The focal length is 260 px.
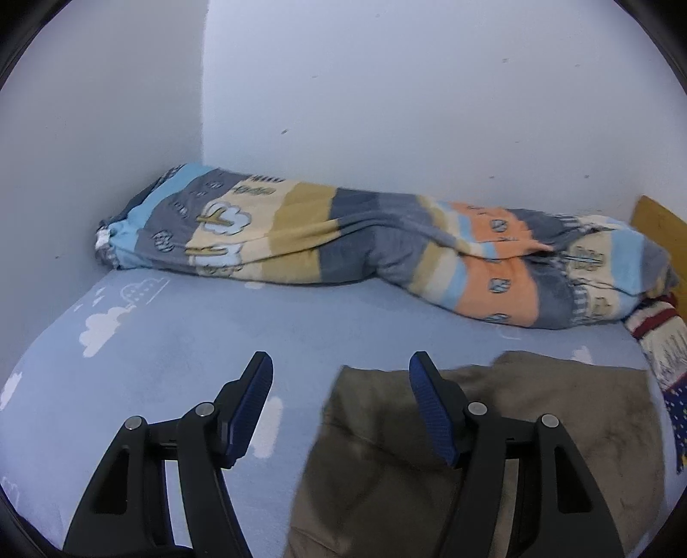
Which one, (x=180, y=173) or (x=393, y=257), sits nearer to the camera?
(x=393, y=257)

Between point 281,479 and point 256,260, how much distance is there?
0.38 m

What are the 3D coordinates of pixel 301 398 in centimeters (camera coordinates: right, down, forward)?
(-5.1, 14.1, 31.3)

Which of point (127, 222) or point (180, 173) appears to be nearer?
point (127, 222)

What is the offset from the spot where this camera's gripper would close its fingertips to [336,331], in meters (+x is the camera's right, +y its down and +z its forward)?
(-0.007, 0.034, 0.289)

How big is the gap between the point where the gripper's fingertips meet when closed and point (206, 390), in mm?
269

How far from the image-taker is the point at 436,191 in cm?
82.5

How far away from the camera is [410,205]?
1.935 ft

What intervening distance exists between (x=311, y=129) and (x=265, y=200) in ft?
1.27

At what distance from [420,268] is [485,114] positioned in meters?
0.65

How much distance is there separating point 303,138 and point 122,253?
670mm

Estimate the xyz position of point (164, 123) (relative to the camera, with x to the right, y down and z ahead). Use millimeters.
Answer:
(-589, -547, 605)

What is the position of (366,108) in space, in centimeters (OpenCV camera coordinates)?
(7.8, -57.7, 70.9)

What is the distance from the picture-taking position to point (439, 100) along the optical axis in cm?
64.5

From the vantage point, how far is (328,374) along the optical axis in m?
0.35

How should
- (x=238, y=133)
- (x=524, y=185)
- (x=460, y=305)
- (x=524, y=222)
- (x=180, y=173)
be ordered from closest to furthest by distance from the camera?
1. (x=460, y=305)
2. (x=524, y=222)
3. (x=180, y=173)
4. (x=524, y=185)
5. (x=238, y=133)

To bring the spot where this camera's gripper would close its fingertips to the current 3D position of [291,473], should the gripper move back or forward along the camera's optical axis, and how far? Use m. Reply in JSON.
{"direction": "forward", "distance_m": 0.097}

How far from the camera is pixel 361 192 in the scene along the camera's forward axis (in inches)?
26.09

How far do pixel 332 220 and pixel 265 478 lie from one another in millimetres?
420

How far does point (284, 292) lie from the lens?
0.49m

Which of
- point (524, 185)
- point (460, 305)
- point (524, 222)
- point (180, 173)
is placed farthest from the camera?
point (524, 185)

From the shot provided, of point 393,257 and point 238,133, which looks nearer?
point 393,257

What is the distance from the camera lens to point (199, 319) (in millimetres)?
411

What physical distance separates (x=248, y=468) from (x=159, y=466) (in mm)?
228

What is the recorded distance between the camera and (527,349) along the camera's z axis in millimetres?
394

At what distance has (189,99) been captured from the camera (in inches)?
26.33

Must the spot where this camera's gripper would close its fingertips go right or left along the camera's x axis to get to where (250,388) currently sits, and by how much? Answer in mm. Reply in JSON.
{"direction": "left", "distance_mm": 34}
